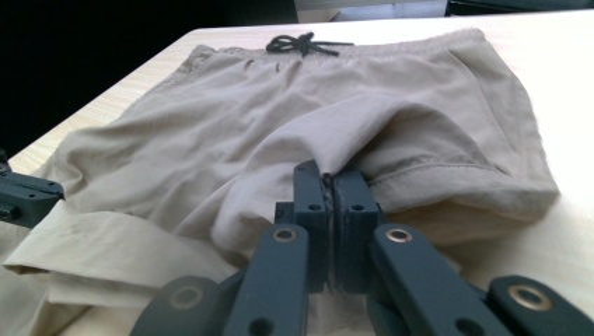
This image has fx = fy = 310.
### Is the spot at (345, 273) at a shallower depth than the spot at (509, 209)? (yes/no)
Yes.

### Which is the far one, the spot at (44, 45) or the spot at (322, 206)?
spot at (44, 45)

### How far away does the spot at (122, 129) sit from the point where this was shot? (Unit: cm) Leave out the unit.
36.0

